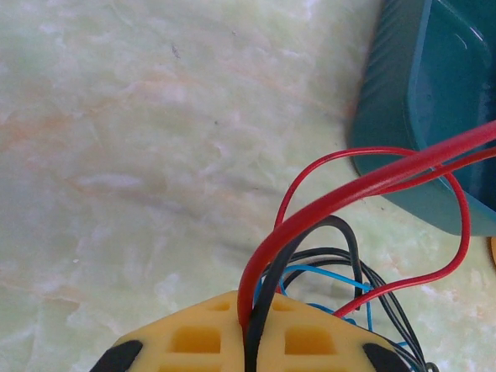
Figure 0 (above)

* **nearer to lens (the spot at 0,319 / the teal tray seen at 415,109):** spot at 0,319
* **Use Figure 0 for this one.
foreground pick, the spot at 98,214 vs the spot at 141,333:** spot at 141,333
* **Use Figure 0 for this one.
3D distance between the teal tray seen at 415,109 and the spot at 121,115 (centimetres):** 16
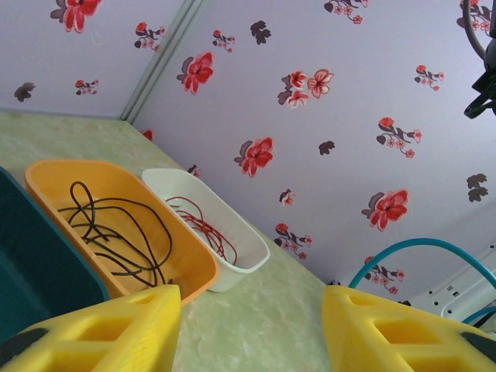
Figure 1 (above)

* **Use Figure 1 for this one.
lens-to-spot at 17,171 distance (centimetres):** 41
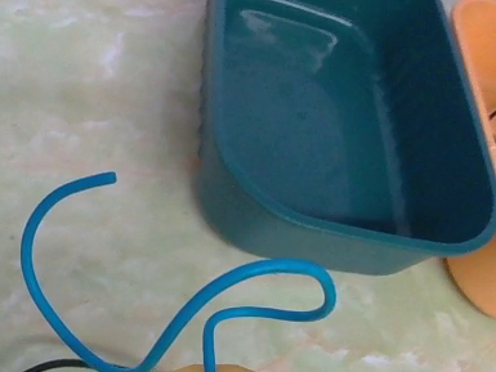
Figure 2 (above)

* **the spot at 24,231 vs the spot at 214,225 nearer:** spot at 24,231
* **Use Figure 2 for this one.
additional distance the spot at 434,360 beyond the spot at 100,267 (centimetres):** 5
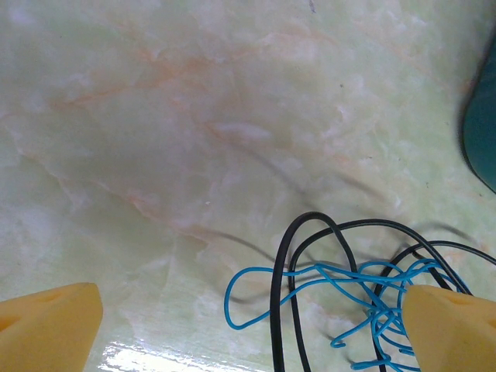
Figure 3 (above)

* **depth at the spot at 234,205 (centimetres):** 16
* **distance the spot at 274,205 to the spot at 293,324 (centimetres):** 7
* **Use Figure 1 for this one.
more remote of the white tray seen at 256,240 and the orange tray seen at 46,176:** white tray
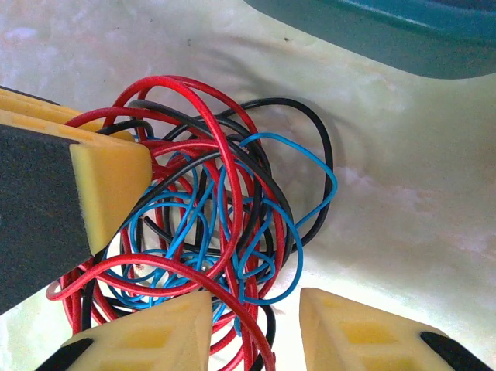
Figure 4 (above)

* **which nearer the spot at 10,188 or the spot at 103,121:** spot at 10,188
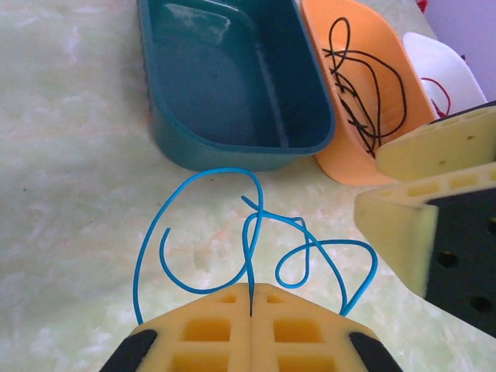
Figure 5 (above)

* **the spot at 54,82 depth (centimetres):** 24
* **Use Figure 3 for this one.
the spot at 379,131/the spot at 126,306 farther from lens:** spot at 379,131
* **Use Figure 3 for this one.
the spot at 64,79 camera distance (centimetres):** 13
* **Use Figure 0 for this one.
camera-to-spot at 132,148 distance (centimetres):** 18
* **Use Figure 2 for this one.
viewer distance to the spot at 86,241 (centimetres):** 25
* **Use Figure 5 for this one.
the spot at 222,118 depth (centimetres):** 30
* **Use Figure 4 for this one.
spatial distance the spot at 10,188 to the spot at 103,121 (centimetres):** 6
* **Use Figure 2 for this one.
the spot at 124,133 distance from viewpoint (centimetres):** 29
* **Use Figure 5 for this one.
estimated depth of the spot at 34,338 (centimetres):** 18
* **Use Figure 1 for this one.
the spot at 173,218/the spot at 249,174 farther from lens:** spot at 249,174
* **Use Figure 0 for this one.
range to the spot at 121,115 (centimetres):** 18
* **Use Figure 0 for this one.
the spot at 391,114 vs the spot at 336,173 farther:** spot at 336,173
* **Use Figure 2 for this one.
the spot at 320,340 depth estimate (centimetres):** 27
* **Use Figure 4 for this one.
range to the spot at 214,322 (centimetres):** 14
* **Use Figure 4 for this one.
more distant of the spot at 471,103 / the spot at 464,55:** spot at 471,103
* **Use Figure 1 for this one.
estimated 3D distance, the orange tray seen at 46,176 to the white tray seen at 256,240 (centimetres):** 35
